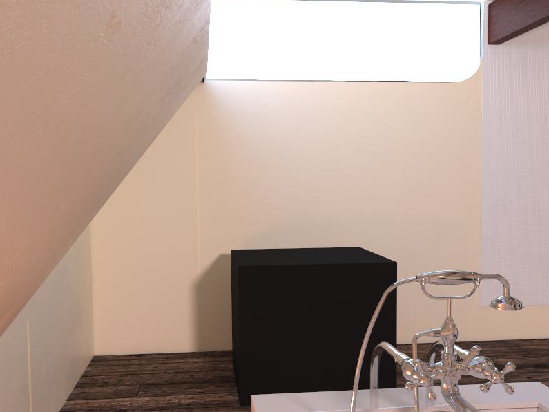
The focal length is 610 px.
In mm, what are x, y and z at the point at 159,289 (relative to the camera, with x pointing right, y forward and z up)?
(-816, 4310, -589)

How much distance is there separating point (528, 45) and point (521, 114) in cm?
51

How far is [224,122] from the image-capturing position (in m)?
4.31

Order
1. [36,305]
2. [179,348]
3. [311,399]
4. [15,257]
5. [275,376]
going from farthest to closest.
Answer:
[179,348], [275,376], [36,305], [311,399], [15,257]

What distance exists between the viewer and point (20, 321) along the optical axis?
2.58 meters

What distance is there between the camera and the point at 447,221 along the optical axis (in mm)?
4530

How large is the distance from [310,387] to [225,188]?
158 centimetres

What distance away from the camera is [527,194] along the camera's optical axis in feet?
15.1

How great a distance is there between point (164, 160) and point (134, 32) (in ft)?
11.5

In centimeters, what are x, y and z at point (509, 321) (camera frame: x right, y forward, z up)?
(178, 464, -88)

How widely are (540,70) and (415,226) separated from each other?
1.49 meters

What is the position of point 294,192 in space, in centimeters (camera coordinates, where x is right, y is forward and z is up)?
(14, 438, 10)

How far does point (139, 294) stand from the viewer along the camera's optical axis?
4.30 m

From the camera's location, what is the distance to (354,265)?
131 inches

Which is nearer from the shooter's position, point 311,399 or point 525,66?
point 311,399

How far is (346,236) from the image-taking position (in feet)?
14.6

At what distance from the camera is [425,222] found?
4510mm

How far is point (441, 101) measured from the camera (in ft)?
14.7

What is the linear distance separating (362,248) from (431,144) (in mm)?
1032

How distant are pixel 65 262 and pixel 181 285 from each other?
3.42ft

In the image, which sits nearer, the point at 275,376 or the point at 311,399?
the point at 311,399

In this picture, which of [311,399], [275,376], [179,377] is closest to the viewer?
[311,399]

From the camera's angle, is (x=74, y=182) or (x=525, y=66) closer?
(x=74, y=182)
